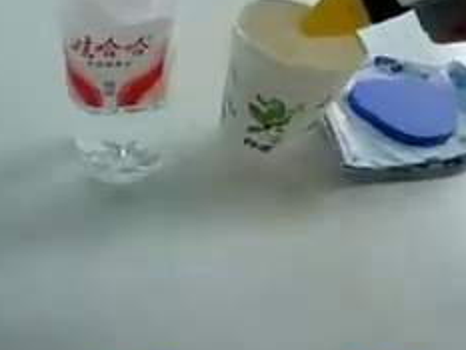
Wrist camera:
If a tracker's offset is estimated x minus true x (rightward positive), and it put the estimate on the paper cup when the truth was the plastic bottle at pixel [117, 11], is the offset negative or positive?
Positive.
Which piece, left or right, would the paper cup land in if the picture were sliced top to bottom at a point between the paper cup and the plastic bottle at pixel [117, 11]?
Right.
